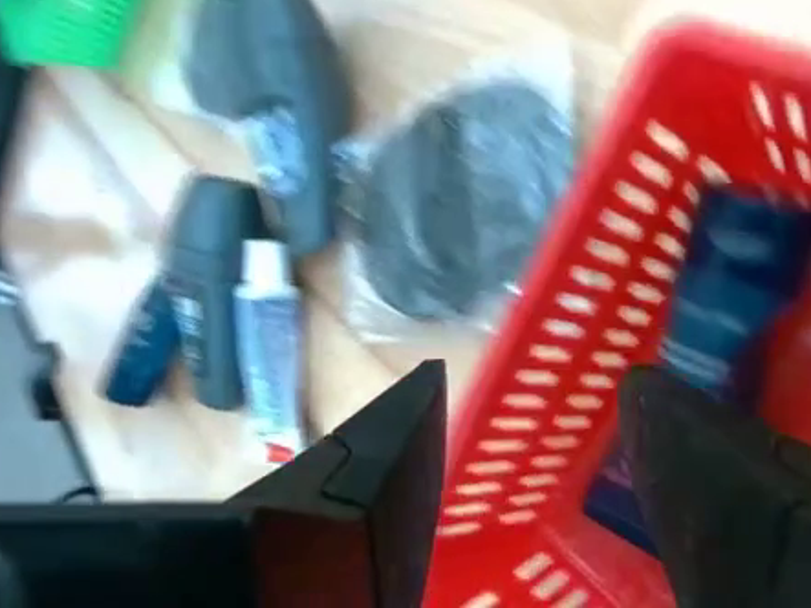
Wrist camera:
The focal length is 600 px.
The gripper needs to line up with the dark blue bottle near (724, 297); what side-to-side move does that take?
4.5 cm to the right
How far ahead of the fingertips is the dark blue bottle near (724, 297), measured along the gripper's pointing direction?
2.7 cm
